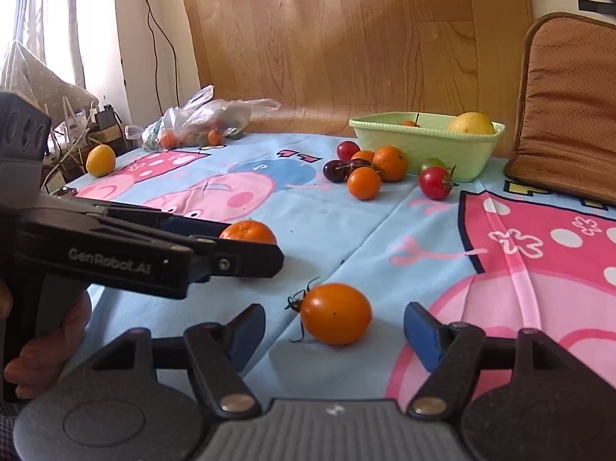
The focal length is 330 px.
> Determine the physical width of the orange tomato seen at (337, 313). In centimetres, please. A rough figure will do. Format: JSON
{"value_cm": 3}
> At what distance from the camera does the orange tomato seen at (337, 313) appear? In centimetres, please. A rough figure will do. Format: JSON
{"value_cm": 13}
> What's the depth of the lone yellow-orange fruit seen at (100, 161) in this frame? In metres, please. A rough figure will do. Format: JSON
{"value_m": 0.48}
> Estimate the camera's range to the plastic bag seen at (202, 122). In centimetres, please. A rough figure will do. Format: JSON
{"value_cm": 56}
